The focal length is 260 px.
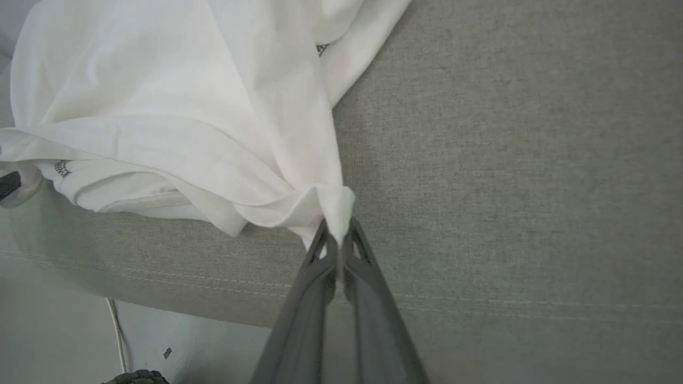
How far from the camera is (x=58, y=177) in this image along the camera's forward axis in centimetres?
18.8

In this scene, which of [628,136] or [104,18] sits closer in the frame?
[628,136]

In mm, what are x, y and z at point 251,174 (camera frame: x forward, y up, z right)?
(126, 8, -42)

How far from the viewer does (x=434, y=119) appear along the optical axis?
0.433 feet

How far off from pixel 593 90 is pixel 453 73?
0.200 feet

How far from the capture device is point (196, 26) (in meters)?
0.167

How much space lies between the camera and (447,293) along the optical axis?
0.124 metres

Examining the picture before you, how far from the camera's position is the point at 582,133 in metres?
0.110

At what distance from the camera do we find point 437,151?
12.8cm

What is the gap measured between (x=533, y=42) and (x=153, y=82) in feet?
0.757

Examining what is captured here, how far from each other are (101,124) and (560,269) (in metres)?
0.273

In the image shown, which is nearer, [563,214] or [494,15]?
[563,214]

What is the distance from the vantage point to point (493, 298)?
11.9cm

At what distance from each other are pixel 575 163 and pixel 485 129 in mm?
39

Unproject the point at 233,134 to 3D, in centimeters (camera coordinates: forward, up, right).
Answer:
(15.7, 3.4, -6.3)

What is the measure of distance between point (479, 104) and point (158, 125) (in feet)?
0.612

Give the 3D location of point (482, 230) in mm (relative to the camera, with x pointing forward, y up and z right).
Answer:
(120, -18, 65)

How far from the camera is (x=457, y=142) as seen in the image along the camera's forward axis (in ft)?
0.415

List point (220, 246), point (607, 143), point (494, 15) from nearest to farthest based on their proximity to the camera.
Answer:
point (607, 143) < point (494, 15) < point (220, 246)

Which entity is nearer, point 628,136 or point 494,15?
point 628,136

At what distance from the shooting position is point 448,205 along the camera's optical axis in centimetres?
12.4

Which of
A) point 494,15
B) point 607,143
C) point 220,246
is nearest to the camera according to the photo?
point 607,143

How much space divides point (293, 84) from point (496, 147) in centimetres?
10.0
